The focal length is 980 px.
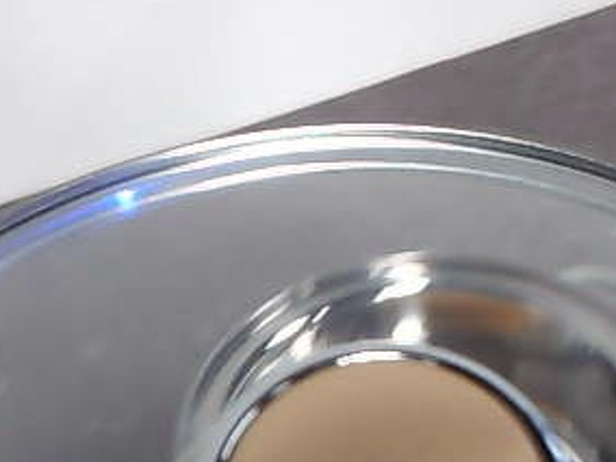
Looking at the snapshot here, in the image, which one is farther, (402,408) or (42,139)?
(42,139)

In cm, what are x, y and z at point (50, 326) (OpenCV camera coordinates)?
(-4.7, 1.8, 18.6)

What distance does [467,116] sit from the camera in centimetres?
88.4

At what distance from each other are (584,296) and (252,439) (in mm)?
100

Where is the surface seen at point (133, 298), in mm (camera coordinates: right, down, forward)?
(-33, 13, 190)

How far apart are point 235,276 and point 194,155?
27 millimetres

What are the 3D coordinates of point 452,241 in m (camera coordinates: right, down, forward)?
(0.028, 0.002, 0.191)

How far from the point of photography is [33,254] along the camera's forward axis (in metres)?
0.19

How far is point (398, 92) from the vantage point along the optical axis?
926mm

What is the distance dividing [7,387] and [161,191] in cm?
4.7

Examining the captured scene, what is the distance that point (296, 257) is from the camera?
7.61 inches

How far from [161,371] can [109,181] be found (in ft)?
0.13

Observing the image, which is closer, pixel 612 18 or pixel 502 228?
pixel 502 228

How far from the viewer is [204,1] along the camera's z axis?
82.4 cm

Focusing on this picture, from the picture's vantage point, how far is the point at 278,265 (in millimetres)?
192

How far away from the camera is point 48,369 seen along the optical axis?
0.599 feet

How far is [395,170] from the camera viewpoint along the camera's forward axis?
20.0cm

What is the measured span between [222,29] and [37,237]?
67.6 cm

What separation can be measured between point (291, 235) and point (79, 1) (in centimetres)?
63.2

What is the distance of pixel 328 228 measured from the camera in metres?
0.20

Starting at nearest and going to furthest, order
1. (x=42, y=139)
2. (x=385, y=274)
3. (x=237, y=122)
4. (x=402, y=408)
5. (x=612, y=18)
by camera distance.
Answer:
(x=402, y=408)
(x=385, y=274)
(x=42, y=139)
(x=237, y=122)
(x=612, y=18)

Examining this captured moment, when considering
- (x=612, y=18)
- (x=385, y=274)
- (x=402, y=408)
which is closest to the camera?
(x=402, y=408)
